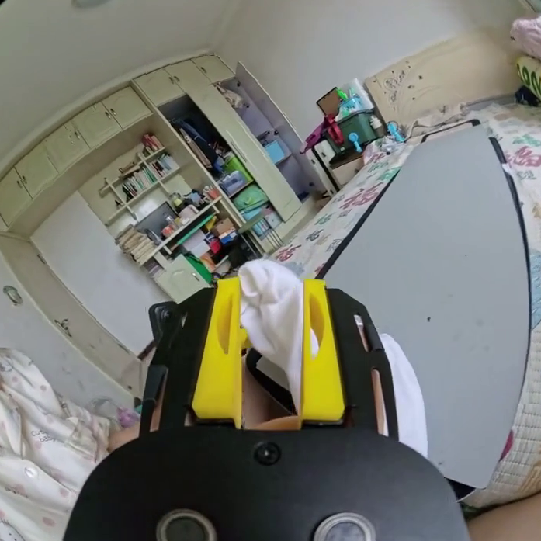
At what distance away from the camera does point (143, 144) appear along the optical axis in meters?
2.66

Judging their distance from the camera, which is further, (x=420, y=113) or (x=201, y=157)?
(x=201, y=157)

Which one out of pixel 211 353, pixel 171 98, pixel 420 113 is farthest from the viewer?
pixel 171 98

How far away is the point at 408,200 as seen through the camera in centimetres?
59.7

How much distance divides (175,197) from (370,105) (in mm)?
2805

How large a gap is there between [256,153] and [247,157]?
16.8 cm

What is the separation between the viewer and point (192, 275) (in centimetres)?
266.6

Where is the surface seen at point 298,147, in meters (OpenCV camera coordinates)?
(0.439, -1.929, 3.123)

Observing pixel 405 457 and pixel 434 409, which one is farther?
pixel 434 409

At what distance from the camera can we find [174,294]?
8.380 ft

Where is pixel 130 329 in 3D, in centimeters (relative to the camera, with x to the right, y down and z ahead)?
(-210.6, 85.8, 279.4)

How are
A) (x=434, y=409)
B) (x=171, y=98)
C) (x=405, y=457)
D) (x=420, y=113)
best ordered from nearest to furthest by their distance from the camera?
(x=405, y=457)
(x=434, y=409)
(x=420, y=113)
(x=171, y=98)

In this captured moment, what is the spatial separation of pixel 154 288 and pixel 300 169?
3.02 metres

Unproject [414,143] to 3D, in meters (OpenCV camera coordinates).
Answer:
(1.055, -0.953, 1.254)

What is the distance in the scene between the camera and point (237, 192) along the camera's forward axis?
2.93 m

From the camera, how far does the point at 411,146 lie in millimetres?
1208

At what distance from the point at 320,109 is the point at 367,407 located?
10.751 ft

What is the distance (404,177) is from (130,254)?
2.88 m

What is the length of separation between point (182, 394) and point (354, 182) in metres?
1.52

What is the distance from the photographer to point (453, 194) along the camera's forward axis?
455 mm

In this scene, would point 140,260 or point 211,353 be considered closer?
point 211,353

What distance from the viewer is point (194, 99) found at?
241.2cm

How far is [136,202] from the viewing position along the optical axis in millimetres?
2724
